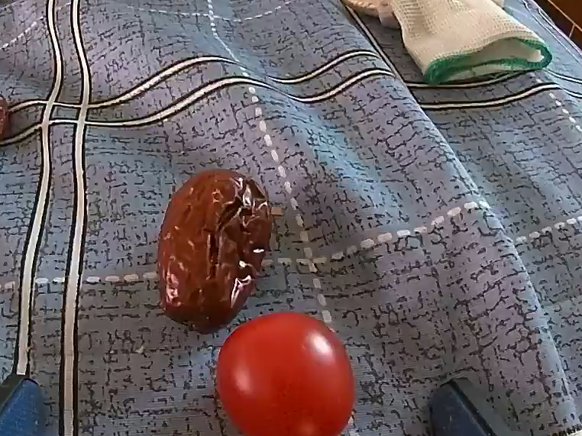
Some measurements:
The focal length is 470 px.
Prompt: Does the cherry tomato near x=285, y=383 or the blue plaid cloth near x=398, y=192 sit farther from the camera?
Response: the blue plaid cloth

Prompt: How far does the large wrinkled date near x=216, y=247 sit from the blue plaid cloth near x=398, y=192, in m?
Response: 0.06 m

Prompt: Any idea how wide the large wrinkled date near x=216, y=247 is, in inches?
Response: 1 in

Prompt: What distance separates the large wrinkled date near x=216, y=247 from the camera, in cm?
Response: 11 cm

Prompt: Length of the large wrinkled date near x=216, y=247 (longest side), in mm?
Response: 42 mm

